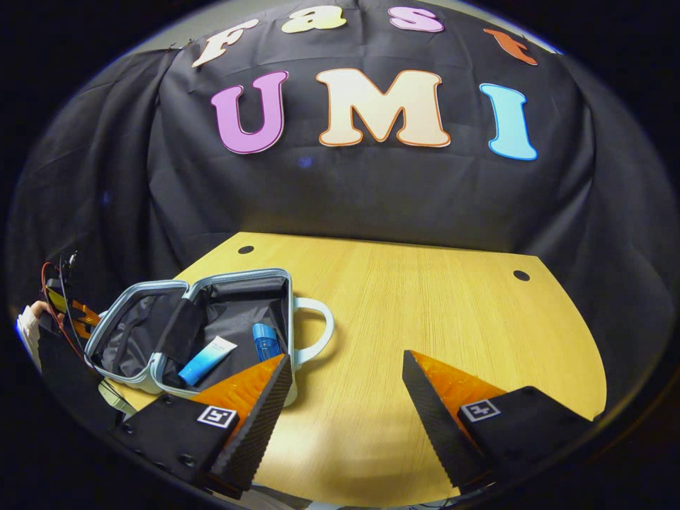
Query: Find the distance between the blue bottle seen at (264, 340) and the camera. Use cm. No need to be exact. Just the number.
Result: 33
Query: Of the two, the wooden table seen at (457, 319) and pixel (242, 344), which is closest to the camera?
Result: pixel (242, 344)
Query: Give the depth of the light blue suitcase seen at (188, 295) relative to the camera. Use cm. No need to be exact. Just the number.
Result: 39
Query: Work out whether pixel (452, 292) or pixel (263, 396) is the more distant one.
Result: pixel (452, 292)
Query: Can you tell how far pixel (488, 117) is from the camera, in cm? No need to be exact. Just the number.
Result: 44
